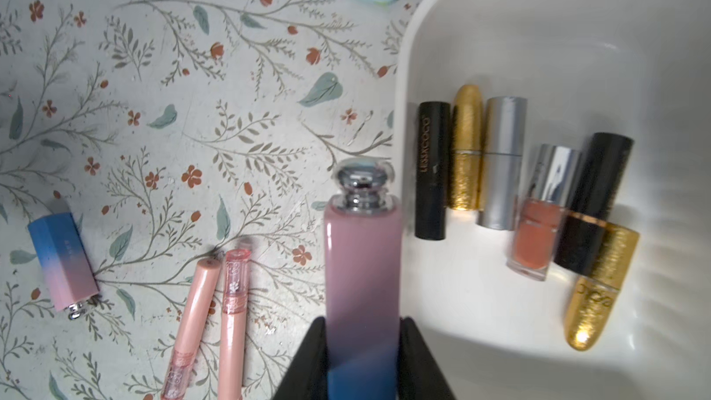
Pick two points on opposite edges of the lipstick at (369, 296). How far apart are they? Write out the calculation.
Real span: about 1.9 cm
Edge pixels: (325, 296), (399, 296)
Span in pixels = 399 - 325 = 74 px
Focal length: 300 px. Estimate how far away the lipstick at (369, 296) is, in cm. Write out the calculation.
Distance from the camera = focal length * real span / span in pixels = 300 * 1.9 / 74 = 7.7 cm
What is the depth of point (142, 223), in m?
0.237
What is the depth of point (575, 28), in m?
0.171
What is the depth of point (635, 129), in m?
0.180
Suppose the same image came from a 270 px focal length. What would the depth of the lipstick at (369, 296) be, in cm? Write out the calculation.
Distance from the camera = focal length * real span / span in pixels = 270 * 1.9 / 74 = 6.9 cm
